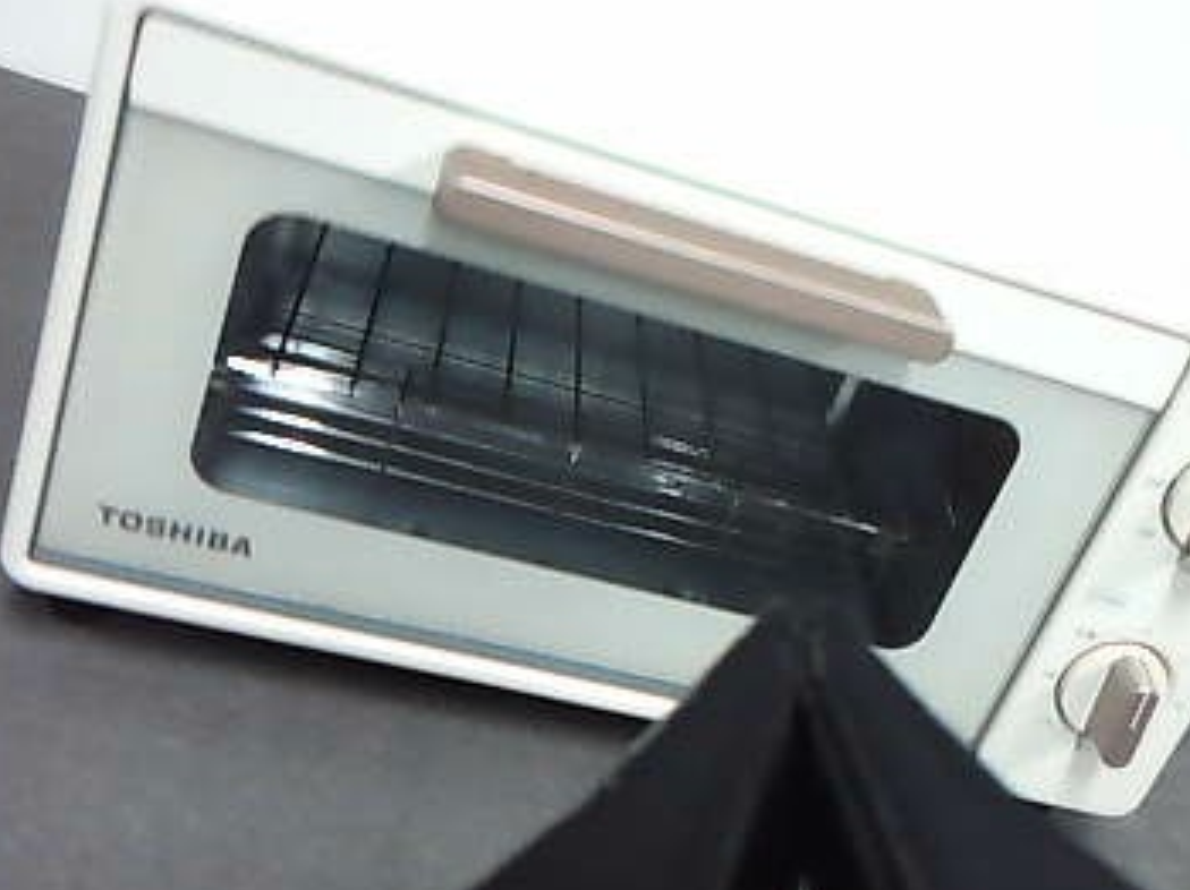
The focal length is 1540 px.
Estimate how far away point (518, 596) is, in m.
0.46
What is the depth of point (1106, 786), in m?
0.52
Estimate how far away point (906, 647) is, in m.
0.48
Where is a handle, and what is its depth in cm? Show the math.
Position in the image: (487, 191)
Edge pixels: (439, 178), (948, 337)
Apparent size = sqrt((948 - 439)^2 + (337 - 178)^2) = 533 px
True size: about 13.4 cm
Distance from the camera = focal length * true size / apparent size = 1540 * 13.4 / 533 = 38.7 cm
